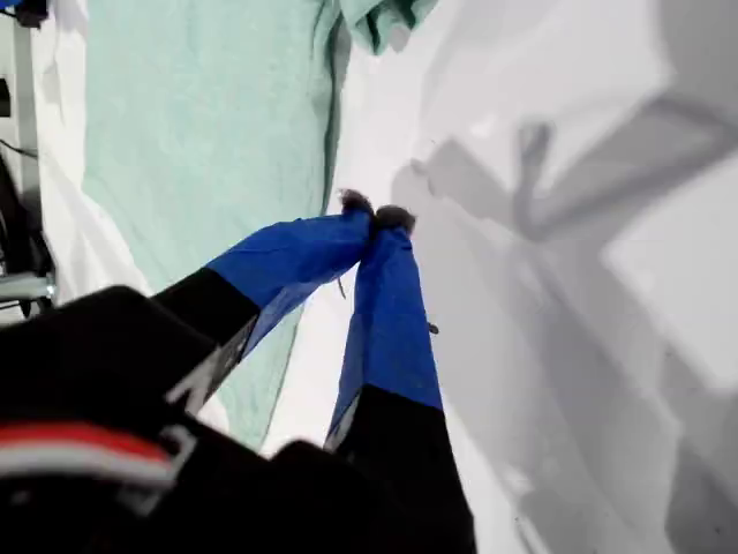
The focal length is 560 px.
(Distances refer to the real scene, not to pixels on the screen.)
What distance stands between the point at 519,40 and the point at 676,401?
93 millimetres

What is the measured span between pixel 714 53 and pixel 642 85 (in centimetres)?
1.4

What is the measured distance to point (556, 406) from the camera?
154 millimetres

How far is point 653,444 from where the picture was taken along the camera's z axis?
136 mm

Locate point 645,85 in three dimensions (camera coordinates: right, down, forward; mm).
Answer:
(59, -41, 121)

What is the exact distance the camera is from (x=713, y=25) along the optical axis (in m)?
0.110

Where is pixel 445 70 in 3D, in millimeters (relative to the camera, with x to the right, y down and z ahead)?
(22, -58, 159)

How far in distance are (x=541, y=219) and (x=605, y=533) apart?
84mm

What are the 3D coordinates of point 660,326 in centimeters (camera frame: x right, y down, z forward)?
(6.7, 1.1, 12.9)

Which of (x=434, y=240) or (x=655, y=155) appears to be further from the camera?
(x=434, y=240)

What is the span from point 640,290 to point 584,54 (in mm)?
55

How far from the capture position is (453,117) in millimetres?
160

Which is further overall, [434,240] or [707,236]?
[434,240]

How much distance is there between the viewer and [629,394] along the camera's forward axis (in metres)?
0.138

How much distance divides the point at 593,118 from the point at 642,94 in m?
0.012

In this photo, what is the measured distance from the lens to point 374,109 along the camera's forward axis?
0.599ft

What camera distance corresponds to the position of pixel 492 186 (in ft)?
0.507

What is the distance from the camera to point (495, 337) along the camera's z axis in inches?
6.47

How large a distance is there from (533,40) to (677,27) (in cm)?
3.3

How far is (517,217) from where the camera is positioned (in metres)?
0.151
